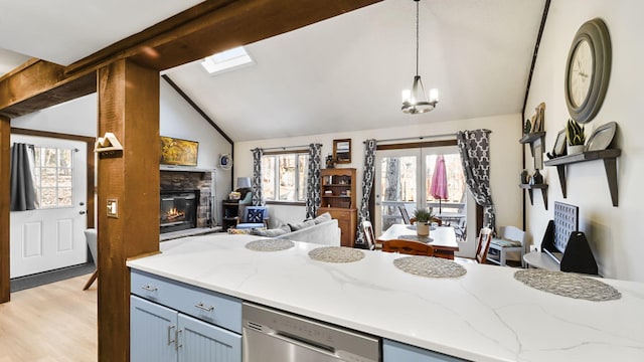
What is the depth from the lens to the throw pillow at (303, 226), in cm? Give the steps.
Opposite edges: (290, 227), (314, 222)
True size across the line of sight ~ 33.6 cm
Size in pixels = sqrt((314 - 290)**2 + (227 - 222)**2) = 25 px
Focal length ~ 290 px
Depth = focal length * true size / size in pixels = 290 * 33.6 / 25 = 389.8 cm
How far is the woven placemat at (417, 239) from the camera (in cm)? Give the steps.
Opposite edges: (399, 236), (433, 241)
True size across the line of sight ~ 36.0 cm
Size in pixels = sqrt((433 - 399)**2 + (241 - 236)**2) = 34 px
Depth = focal length * true size / size in pixels = 290 * 36.0 / 34 = 307.1 cm
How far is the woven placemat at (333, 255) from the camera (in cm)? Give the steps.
Opposite edges: (308, 254), (364, 255)
True size across the line of sight ~ 32.5 cm
Size in pixels = sqrt((364 - 308)**2 + (255 - 254)**2) = 56 px
Depth = focal length * true size / size in pixels = 290 * 32.5 / 56 = 168.3 cm
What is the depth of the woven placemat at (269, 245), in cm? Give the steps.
Opposite edges: (245, 245), (294, 245)
True size across the line of sight ~ 32.1 cm
Size in pixels = 294 - 245 = 49 px
Depth = focal length * true size / size in pixels = 290 * 32.1 / 49 = 190.0 cm
